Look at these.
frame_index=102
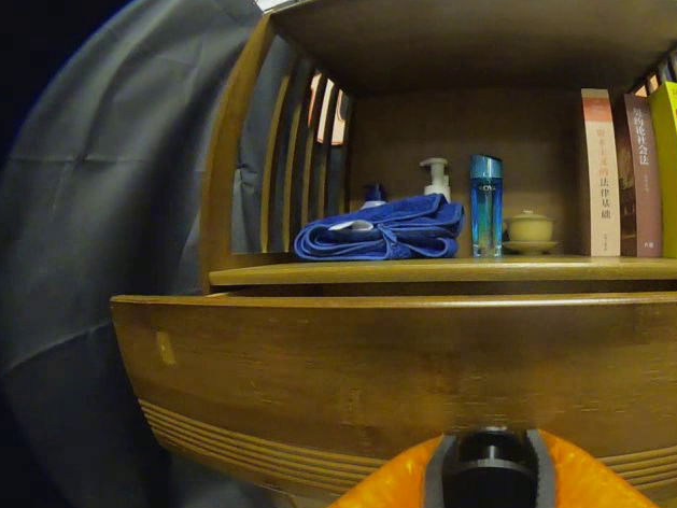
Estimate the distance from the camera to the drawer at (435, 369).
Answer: 5.5 inches
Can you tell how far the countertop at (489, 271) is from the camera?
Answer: 9.4 inches
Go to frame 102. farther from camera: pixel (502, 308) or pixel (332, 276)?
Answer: pixel (332, 276)
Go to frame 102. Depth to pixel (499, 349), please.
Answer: 5.1 inches
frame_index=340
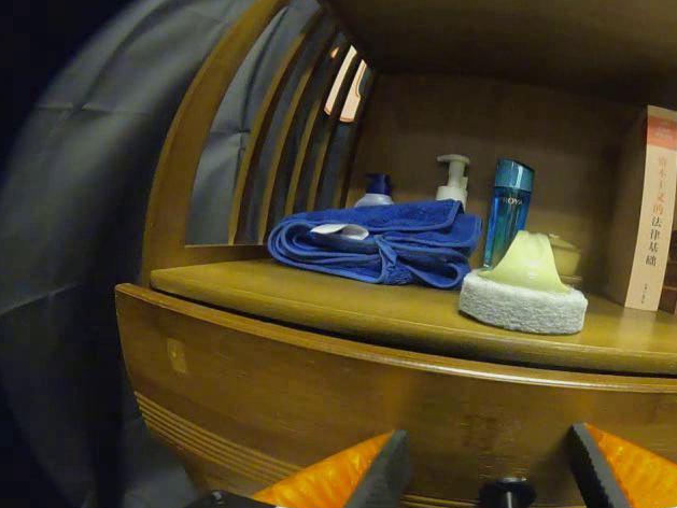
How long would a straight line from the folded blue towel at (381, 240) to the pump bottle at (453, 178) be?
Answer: 10.6 inches
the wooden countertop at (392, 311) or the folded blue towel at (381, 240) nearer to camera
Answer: the wooden countertop
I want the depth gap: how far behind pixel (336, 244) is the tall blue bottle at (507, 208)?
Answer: 4.5 inches
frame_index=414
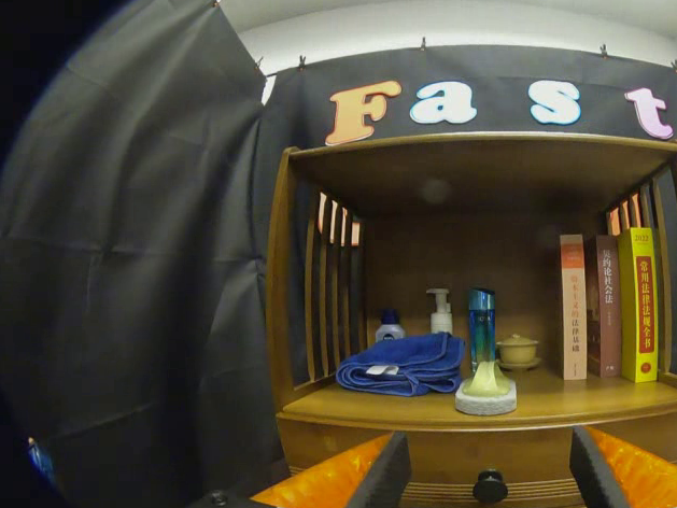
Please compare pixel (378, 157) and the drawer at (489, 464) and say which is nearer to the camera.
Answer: the drawer at (489, 464)
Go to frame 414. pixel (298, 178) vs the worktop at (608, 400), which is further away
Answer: pixel (298, 178)
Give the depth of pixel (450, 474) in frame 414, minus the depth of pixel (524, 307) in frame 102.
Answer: 8.1 inches
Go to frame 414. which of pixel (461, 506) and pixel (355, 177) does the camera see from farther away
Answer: pixel (355, 177)
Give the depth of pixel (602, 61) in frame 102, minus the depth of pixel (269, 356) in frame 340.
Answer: 8.8 inches
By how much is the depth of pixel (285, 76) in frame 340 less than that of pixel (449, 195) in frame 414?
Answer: 11.9 inches
